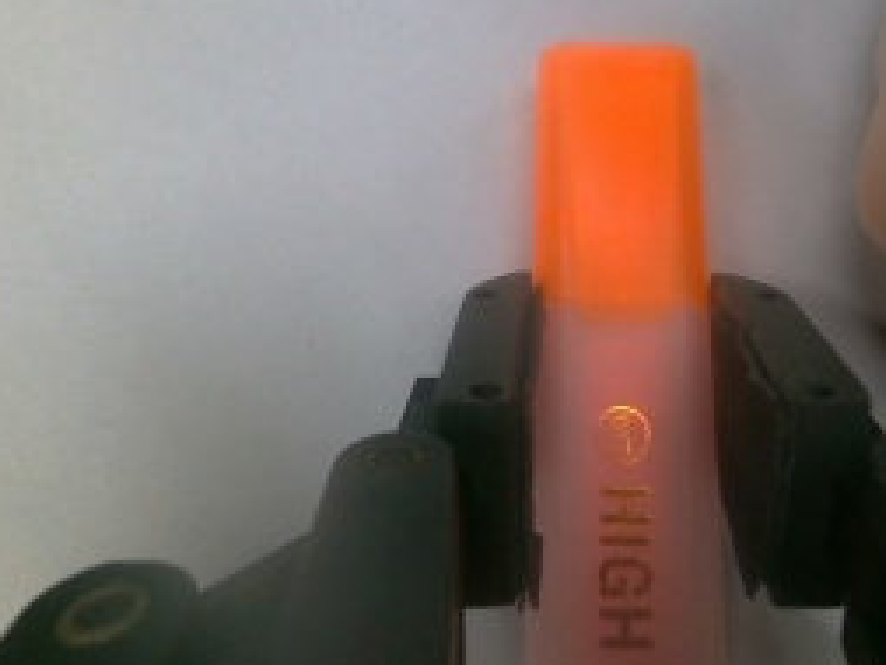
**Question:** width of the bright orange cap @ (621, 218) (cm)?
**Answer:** Roughly 1.9 cm.

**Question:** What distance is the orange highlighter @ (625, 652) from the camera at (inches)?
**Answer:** Roughly 2.9 in.

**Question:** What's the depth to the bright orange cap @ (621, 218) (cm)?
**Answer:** Roughly 8.6 cm.

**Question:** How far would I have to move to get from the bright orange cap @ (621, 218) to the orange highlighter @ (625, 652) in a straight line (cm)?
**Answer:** Roughly 4.5 cm.

